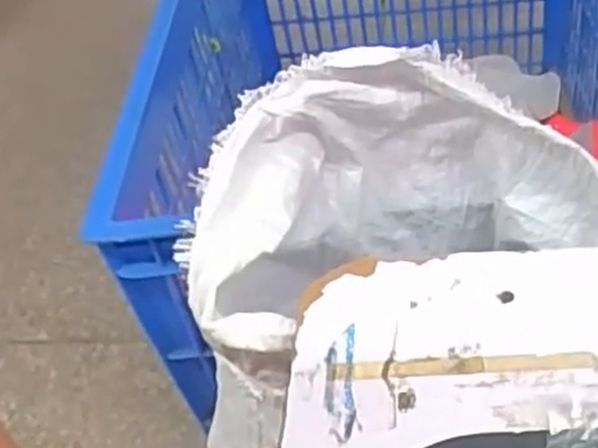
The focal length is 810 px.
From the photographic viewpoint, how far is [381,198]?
0.71m

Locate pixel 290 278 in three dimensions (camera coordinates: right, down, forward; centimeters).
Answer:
(-0.6, 4.9, 74.2)

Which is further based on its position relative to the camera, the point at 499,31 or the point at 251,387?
the point at 499,31

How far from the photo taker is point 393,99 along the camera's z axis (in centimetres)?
64.0

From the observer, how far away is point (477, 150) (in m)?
0.67

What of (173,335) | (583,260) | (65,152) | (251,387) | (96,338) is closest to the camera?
(583,260)

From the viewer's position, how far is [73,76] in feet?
7.00

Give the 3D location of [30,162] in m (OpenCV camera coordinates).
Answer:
(-0.554, -0.133, 1.797)

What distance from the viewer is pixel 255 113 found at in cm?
62.0

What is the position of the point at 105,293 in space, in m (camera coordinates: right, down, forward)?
(-0.317, 0.114, 1.422)

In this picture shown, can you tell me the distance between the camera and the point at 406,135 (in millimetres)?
678

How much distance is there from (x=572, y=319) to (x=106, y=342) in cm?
107.8

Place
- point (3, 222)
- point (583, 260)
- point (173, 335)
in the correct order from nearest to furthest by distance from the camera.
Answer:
point (583, 260) → point (173, 335) → point (3, 222)

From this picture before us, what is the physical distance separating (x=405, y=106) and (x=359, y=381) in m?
0.30

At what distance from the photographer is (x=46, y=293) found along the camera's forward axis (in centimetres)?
145.3

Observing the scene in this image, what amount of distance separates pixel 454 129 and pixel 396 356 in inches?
11.94

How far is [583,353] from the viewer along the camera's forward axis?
38.8 cm

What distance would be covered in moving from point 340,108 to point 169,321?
334mm

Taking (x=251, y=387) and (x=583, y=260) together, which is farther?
(x=251, y=387)

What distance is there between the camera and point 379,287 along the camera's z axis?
17.41 inches

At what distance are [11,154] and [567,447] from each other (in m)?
1.64

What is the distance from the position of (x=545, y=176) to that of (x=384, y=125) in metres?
0.14
